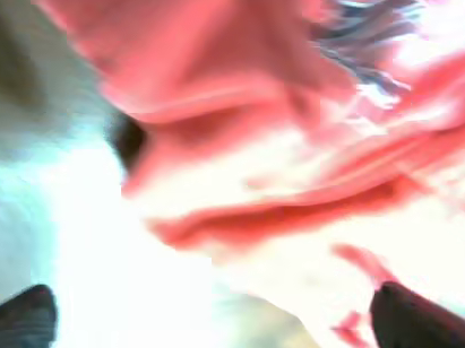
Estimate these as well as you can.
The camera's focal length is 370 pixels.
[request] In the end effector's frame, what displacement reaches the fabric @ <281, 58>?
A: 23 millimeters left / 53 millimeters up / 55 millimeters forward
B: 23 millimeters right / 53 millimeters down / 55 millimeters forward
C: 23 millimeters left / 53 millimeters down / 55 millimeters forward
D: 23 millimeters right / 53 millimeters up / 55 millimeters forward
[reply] D
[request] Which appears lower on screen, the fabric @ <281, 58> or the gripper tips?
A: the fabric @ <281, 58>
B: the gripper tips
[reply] B
